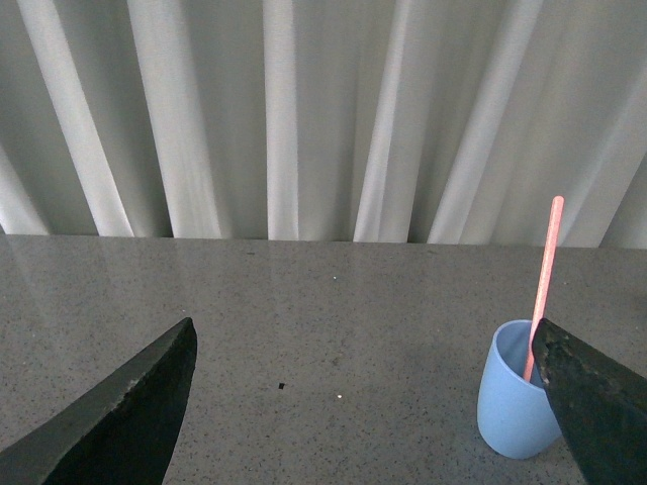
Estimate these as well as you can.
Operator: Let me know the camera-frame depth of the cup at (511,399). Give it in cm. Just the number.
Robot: 30.2
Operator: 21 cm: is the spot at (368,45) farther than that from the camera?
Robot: yep
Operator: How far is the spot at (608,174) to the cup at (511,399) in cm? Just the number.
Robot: 43.7
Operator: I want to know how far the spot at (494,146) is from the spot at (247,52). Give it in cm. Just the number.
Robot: 35.0
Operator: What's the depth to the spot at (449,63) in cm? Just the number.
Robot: 50.7
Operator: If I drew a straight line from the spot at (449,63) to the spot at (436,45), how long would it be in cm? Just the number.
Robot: 4.0
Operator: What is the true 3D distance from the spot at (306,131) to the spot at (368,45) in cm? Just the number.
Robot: 13.0
